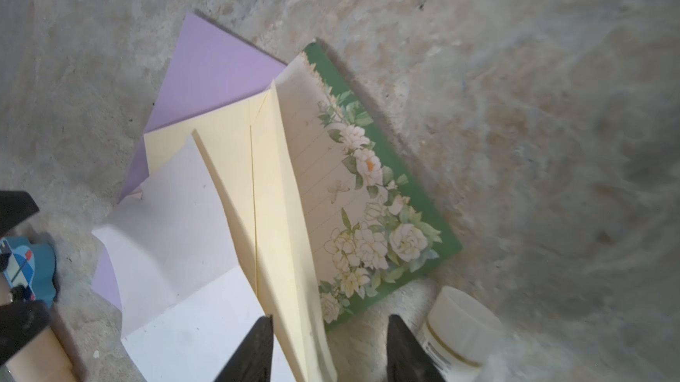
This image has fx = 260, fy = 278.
Give the lateral move that would center the gripper on the lilac envelope at column 219, row 71. I need it in cm. A rough figure will do. 7 cm left
In which lateral direction, left or right, does the cream paper envelope at column 240, row 136 sit relative to the gripper? left
Tell me whether the hand should shift up or down, as the wrist camera sees it, to point at the lilac envelope at column 219, row 71. up
In the direction the fingers point, how far is the lilac envelope at column 219, row 71 ahead of the jaws? I need it in cm. A rough figure will do. 12 cm
Going 20 cm along the direction the fingers point: short of the cream paper envelope at column 240, row 136 still? Yes or no? no
Homework: given the wrist camera view, must the robot's hand move up or down to point directly at the cream paper envelope at column 240, row 136? up
